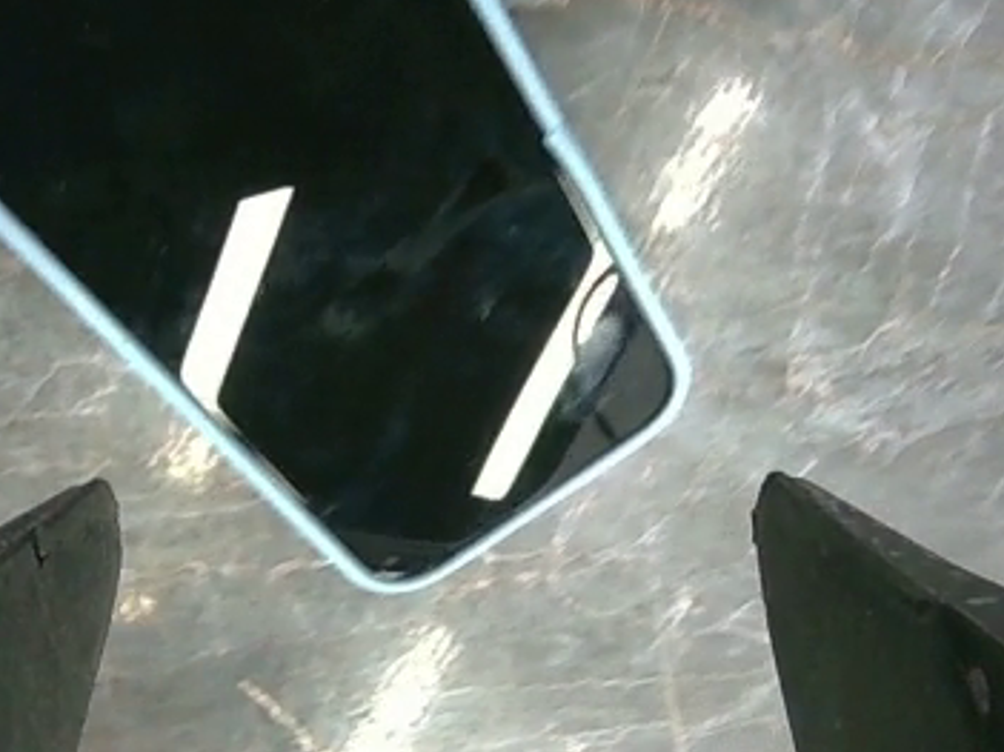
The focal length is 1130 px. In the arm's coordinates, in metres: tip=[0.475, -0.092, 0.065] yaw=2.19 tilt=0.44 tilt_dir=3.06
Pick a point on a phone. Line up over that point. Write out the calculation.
Phone: pixel (233, 107)
Going straight down, the gripper lands at: (364, 354)
Offset right in the image ≈ -0.017 m
Offset up in the image ≈ 0.044 m
Image right, in the arm's axes = (cos(yaw), sin(yaw)) = (cos(2.19), sin(2.19)) = (-0.580, 0.814)
Image up, in the arm's axes = (-sin(yaw), cos(yaw)) = (-0.814, -0.580)
Move = offset right × image right + offset up × image up = -0.017 × (-0.580, 0.814) + 0.044 × (-0.814, -0.580) = (-0.026, -0.039) m
New position = tip + move = (0.475, -0.092) + (-0.026, -0.039) = (0.449, -0.131) m
Length of the move = √((-0.026)² + (-0.039)²) = 0.047 m
Lined up before the move (within 0.02 m)? 0.047 ≥ 0.02, so no
